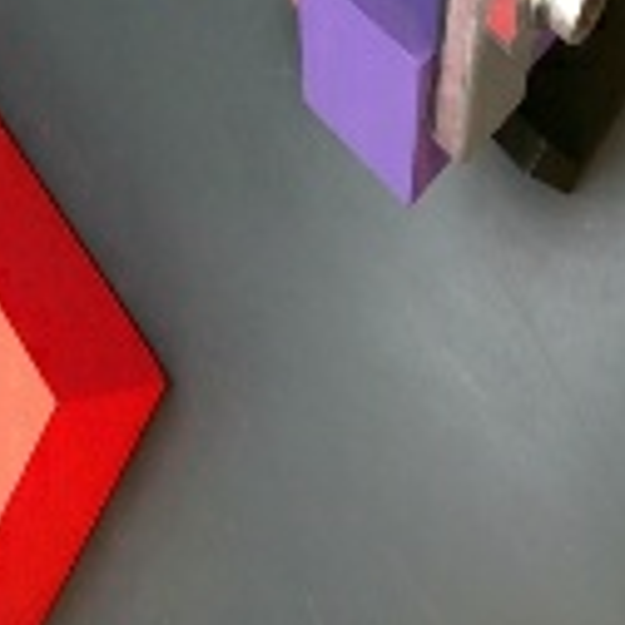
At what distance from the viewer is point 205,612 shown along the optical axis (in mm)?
266

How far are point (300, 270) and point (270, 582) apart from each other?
74mm

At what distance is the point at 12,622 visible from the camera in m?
0.278

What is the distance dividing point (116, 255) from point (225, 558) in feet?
0.288

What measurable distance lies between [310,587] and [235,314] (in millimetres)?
68

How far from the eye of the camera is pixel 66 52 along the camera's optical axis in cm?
29.2

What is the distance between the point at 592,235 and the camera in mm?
204

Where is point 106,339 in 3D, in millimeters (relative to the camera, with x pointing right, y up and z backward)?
(-67, -6, -259)

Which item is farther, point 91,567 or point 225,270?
point 91,567

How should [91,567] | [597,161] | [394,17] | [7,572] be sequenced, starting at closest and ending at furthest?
[394,17] → [597,161] → [7,572] → [91,567]

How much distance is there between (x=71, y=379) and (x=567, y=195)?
0.484ft

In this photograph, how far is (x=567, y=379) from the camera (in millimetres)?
209

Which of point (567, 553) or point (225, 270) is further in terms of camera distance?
point (225, 270)

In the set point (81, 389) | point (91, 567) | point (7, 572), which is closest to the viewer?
point (81, 389)

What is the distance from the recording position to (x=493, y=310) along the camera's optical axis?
21.8 centimetres

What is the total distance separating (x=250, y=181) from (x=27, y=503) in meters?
0.100

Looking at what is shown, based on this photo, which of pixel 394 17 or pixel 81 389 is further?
pixel 81 389

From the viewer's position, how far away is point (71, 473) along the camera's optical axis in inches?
9.91

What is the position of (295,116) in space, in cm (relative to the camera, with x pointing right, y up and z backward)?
(-0.5, 4.7, -24.6)

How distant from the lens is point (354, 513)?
0.239 m

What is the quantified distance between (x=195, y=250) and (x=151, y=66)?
5.3 centimetres

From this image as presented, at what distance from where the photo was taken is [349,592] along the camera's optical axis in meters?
0.241

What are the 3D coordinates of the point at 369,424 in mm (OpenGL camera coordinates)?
(17, -25, -237)
